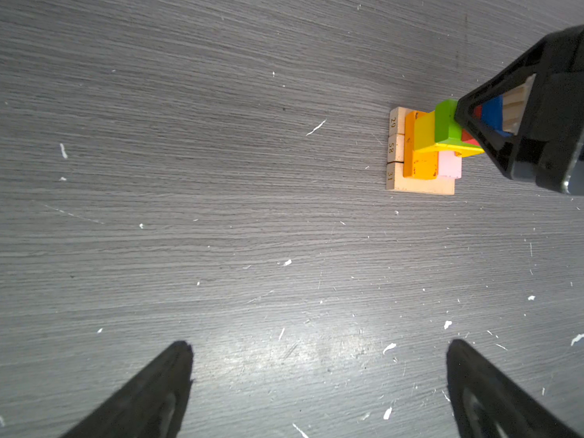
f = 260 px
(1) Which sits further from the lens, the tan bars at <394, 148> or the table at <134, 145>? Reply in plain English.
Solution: The tan bars is further.
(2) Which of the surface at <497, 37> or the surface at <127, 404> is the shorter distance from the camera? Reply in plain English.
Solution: The surface at <127, 404> sits closer.
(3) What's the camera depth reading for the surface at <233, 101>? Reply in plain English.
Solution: I'd estimate 22.1 cm.
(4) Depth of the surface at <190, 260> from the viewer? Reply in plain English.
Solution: Roughly 21.7 cm.
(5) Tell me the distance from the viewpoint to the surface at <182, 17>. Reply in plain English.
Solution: Close to 21.0 cm.
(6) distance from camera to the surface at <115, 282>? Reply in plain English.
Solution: It's about 20.6 cm away.
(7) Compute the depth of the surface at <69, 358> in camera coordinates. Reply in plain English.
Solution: Looks like 20.1 cm.
